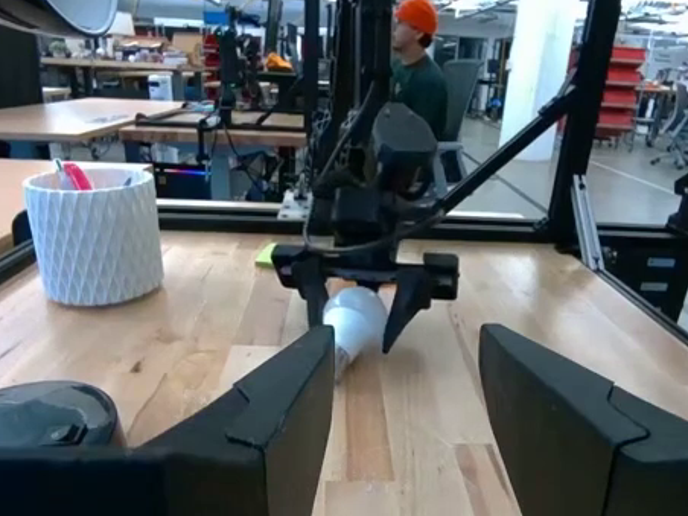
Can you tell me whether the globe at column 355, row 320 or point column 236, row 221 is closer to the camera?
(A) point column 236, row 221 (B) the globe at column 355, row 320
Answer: B
